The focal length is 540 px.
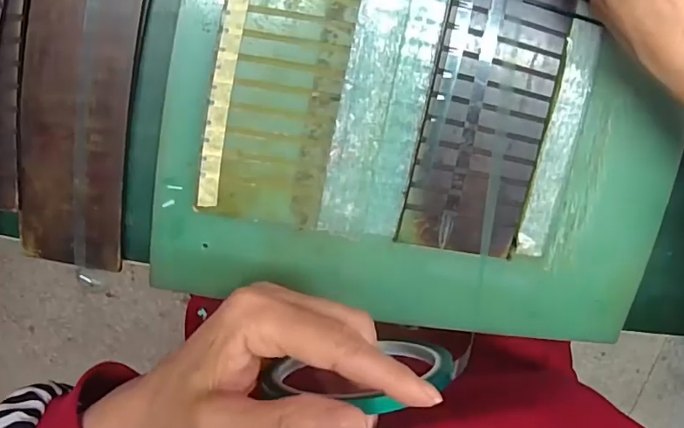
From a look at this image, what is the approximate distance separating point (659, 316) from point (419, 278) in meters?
0.187

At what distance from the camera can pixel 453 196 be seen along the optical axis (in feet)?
0.921

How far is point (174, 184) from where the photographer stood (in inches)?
10.44

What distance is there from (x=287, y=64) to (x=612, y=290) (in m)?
0.240

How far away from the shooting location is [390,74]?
26.2 cm

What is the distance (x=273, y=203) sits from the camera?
274 mm

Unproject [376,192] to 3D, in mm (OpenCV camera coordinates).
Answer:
(18, -11, 280)

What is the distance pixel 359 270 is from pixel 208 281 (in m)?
0.084

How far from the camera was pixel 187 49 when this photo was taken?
0.811 ft

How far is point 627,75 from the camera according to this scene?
266mm

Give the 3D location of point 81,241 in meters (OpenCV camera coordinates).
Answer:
(-0.143, 0.014, 0.269)

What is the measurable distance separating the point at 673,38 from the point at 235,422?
24.2 cm

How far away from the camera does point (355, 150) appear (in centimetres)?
27.2

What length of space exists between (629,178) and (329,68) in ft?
0.609

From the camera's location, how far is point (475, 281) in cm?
30.0

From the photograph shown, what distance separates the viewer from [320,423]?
174mm

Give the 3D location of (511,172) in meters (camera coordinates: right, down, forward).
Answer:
(0.092, -0.023, 0.283)
